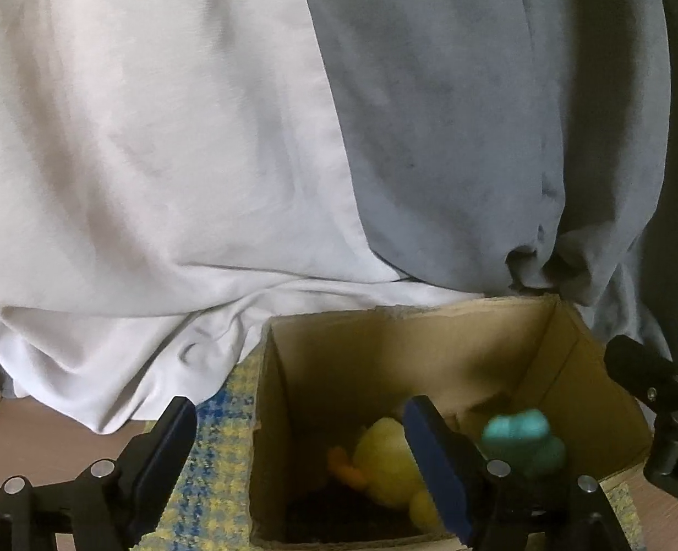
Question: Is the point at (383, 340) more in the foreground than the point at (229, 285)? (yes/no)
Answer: yes

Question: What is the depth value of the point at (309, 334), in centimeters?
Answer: 22.8 centimeters

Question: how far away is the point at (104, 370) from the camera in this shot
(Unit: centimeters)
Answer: 27.8 centimeters

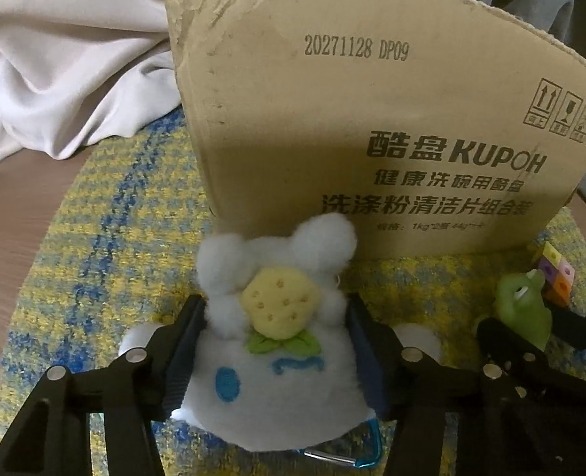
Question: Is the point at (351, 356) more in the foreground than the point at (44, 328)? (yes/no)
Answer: yes

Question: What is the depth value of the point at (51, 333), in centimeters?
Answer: 13.6 centimeters

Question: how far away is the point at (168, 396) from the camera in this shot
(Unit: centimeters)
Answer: 6.8 centimeters

